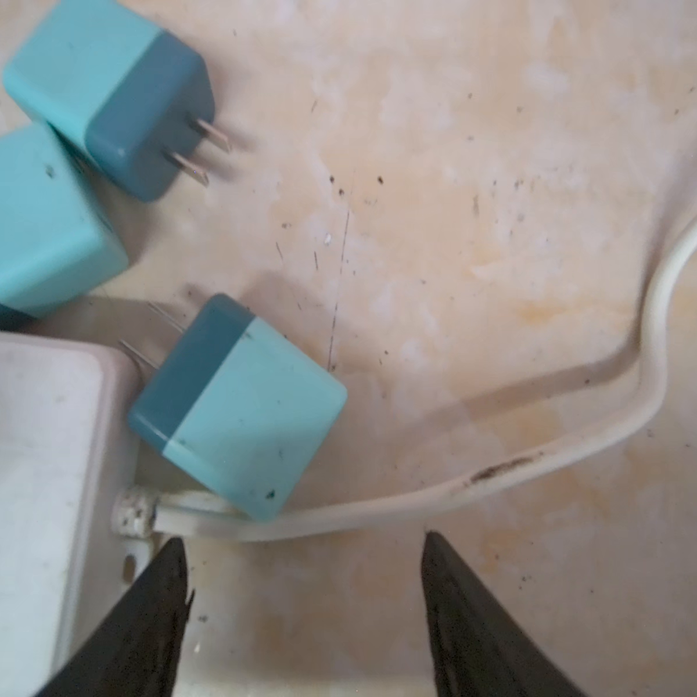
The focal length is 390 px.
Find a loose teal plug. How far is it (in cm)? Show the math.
Position in the image: (237, 404)
Edges: (168, 356), (311, 459)
Size in pixels = sqrt((311 - 168)**2 + (459 - 356)**2) = 176 px
Actual size ~ 4.4 cm
Depth = focal length * actual size / size in pixels = 390 * 4.4 / 176 = 9.8 cm
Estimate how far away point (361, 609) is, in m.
0.118
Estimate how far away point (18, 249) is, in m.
0.101
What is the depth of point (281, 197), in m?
0.135
